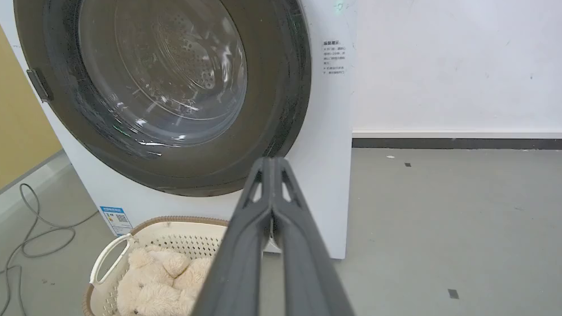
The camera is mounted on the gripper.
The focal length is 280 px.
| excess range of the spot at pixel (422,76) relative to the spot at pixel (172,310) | 40 cm |
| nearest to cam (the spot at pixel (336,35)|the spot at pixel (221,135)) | The spot at pixel (336,35) |
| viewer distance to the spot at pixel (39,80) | 45 cm |
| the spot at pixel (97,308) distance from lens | 46 cm |
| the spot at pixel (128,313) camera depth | 46 cm |
